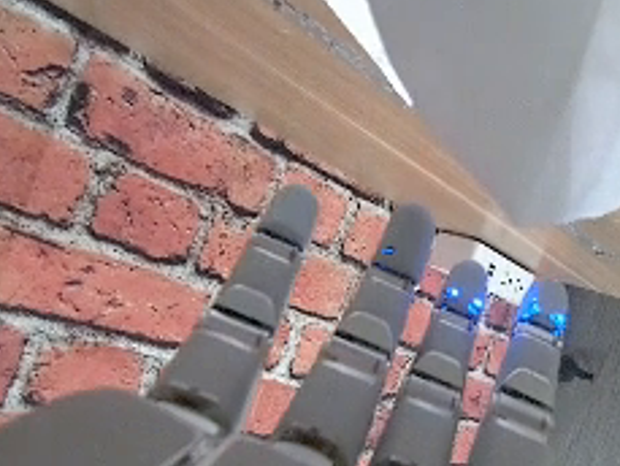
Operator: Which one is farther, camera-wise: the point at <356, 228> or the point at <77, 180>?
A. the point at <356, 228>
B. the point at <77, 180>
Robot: A
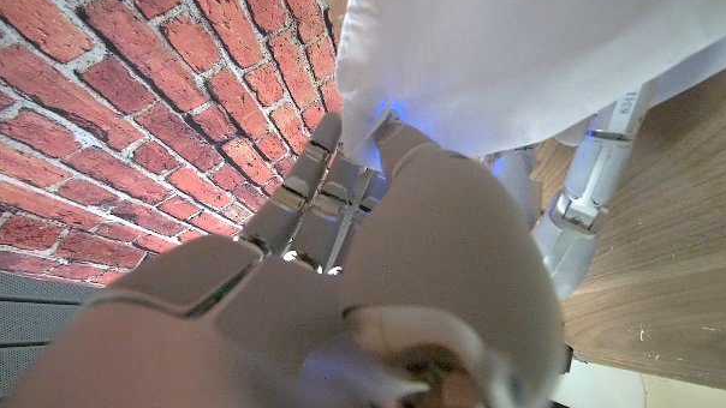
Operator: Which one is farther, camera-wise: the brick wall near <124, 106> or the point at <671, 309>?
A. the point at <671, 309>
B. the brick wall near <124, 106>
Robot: B
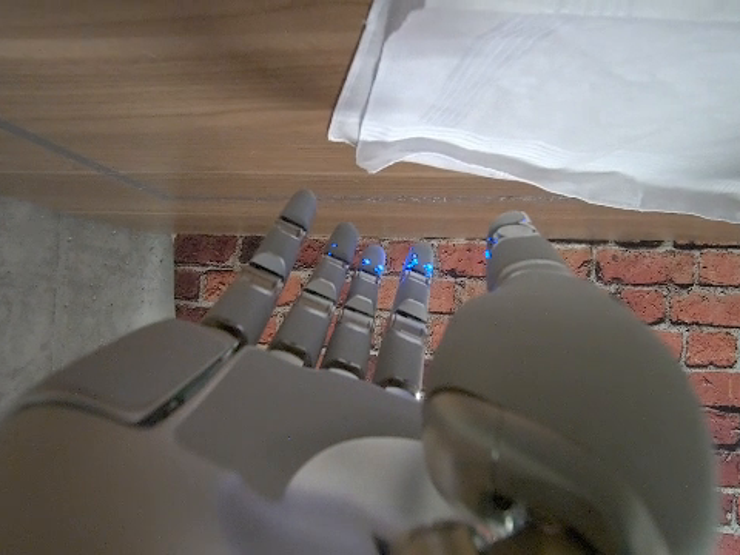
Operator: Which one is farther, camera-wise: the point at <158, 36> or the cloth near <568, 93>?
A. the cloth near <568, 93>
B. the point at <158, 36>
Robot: A
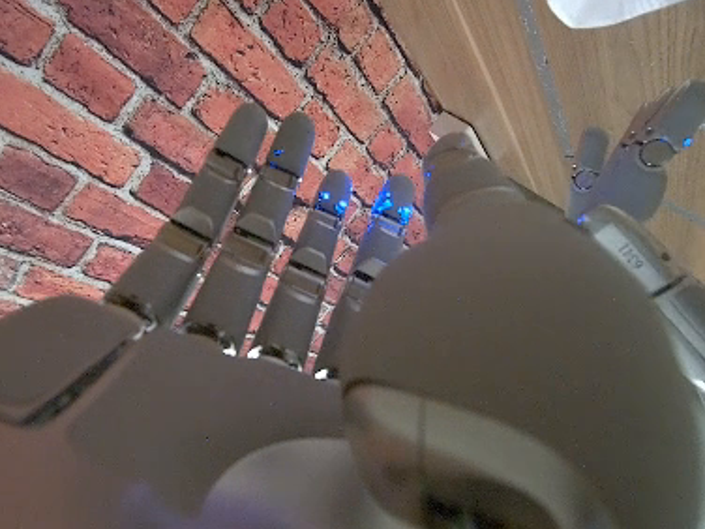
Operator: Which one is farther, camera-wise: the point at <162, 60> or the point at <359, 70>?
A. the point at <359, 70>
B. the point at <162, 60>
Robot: A
